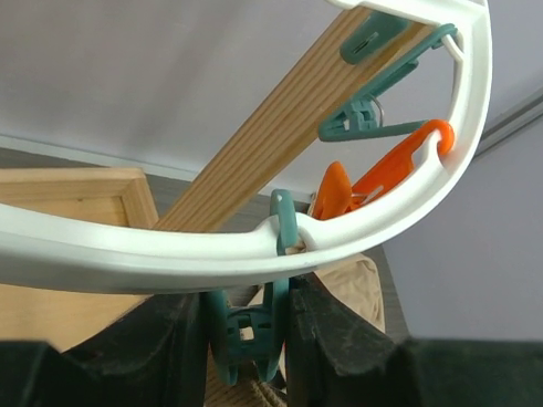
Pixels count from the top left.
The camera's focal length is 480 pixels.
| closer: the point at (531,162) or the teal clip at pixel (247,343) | The teal clip at pixel (247,343). |
